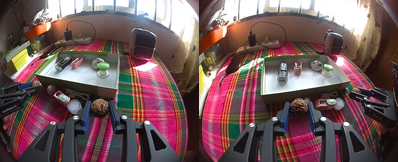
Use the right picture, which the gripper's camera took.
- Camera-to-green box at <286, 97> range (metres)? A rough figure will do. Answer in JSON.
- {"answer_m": 0.15}
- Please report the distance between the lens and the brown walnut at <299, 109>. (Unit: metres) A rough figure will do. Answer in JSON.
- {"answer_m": 0.10}
